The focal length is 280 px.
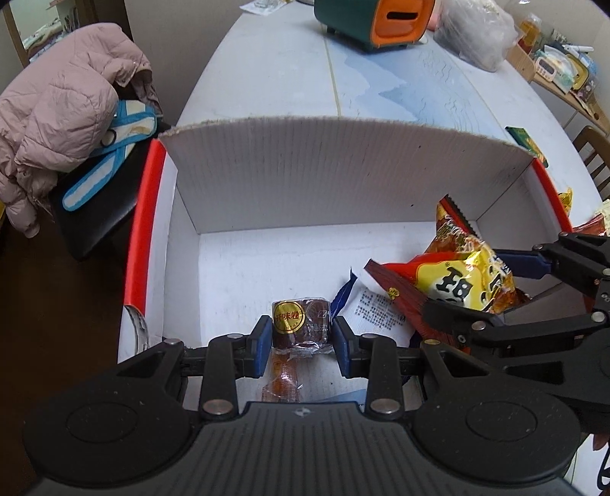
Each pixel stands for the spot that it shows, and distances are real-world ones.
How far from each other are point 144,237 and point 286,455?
0.103m

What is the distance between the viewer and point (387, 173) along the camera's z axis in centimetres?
18.6

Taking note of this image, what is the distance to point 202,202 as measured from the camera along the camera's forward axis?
0.189 meters

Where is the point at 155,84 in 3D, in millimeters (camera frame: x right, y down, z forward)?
(-593, -687, 891)

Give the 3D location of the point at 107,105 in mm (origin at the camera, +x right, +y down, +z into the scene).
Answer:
(-465, -355, 496)

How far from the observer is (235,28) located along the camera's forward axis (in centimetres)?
41.3

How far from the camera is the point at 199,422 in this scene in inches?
2.16

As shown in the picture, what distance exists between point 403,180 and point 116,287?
1.081 meters

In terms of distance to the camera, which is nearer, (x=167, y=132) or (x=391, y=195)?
(x=167, y=132)

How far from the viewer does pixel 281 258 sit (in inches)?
8.76

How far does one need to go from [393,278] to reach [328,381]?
0.085 meters

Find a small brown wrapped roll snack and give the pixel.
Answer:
[301, 322]

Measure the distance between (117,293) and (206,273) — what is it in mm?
948

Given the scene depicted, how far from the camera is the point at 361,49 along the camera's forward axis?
0.400 meters

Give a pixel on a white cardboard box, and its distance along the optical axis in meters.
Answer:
[305,179], 0.184 meters

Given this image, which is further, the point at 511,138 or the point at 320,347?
the point at 511,138

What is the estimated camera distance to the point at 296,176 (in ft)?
0.593

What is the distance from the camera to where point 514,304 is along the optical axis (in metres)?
0.155

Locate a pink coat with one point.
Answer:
[65,121]

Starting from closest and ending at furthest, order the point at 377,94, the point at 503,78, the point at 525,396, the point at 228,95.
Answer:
the point at 525,396 < the point at 228,95 < the point at 377,94 < the point at 503,78
